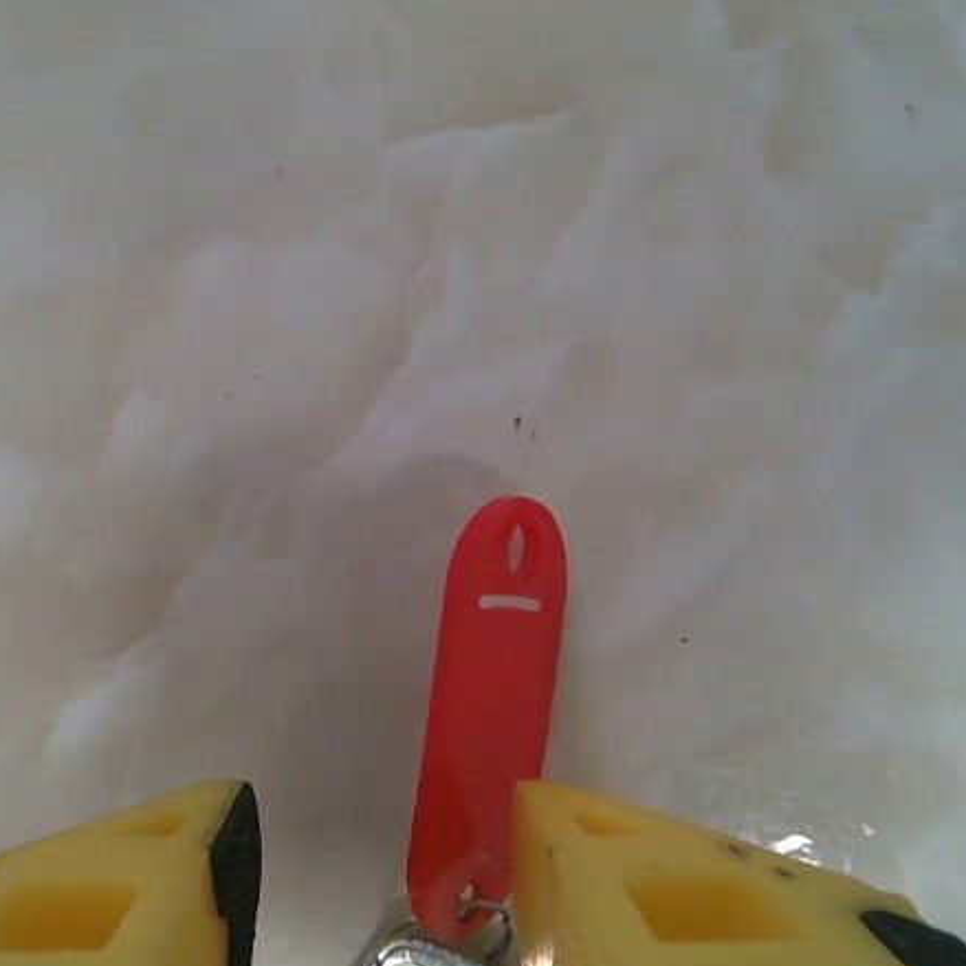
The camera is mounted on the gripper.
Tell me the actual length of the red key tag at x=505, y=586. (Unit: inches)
2.0 in
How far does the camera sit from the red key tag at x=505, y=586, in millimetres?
100 mm
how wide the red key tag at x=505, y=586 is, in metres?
0.014 m
